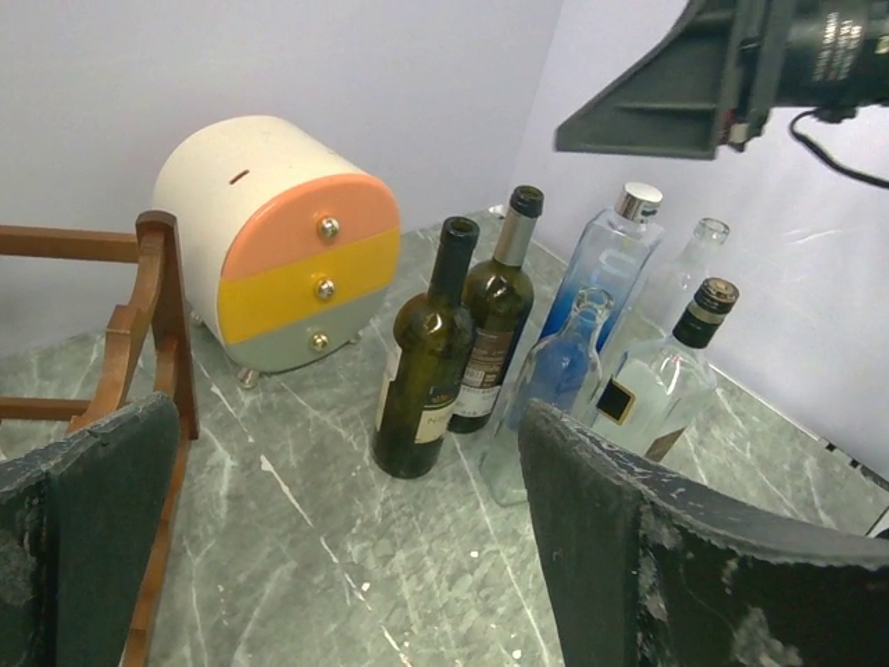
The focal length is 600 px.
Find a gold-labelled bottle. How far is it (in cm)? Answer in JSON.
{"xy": [431, 327], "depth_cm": 51.3}
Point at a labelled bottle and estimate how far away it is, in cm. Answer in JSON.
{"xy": [496, 291], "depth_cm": 56.8}
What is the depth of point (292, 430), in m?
0.665
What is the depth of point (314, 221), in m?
0.586
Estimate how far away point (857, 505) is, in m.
0.683
